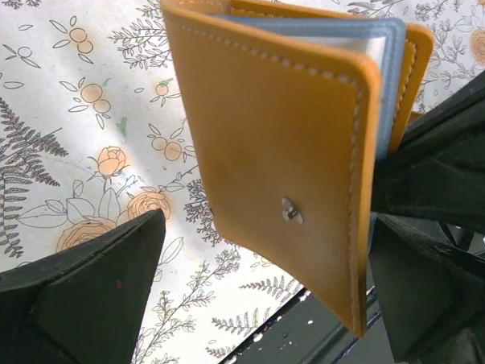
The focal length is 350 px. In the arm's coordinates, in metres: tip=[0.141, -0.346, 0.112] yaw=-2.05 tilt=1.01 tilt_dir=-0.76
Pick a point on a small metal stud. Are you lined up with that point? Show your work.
Small metal stud: pixel (291, 214)
Going straight down, the gripper lands at: (266, 219)
Gap right in the picture ≈ -0.010 m, ignoring height (the point only appears right of the landing spot because of the viewpoint)
Gap up in the picture ≈ 0.004 m
Picture right, in the arm's axes = (cos(yaw), sin(yaw)) = (cos(-2.05), sin(-2.05)) = (-0.461, -0.887)
Picture up, in the arm's axes = (-sin(yaw), cos(yaw)) = (0.887, -0.461)
Move = gap right * picture right + gap up * picture up = -0.010 * (-0.461, -0.887) + 0.004 * (0.887, -0.461) = (0.008, 0.007) m
Target = tip + move = (0.141, -0.346) + (0.008, 0.007) = (0.149, -0.339) m
Length of the move = sqrt(0.008^2 + 0.007^2) = 0.011 m
Lined up (within 0.02 m)? 0.011 < 0.02, so yes
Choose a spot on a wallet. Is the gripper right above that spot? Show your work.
Wallet: pixel (301, 76)
Going straight down, the gripper lands at: (266, 219)
Gap right in the picture ≈ -0.026 m, ignoring height (the point only appears right of the landing spot because of the viewpoint)
Gap up in the picture ≈ 0.033 m
Picture right, in the arm's axes = (cos(yaw), sin(yaw)) = (cos(-2.05), sin(-2.05)) = (-0.461, -0.887)
Picture up, in the arm's axes = (-sin(yaw), cos(yaw)) = (0.887, -0.461)
Move = gap right * picture right + gap up * picture up = -0.026 * (-0.461, -0.887) + 0.033 * (0.887, -0.461) = (0.041, 0.008) m
Target = tip + move = (0.141, -0.346) + (0.041, 0.008) = (0.182, -0.338) m
Length of the move = sqrt(0.041^2 + 0.008^2) = 0.042 m
Lined up (within 0.02 m)? 0.042 >= 0.02, so no
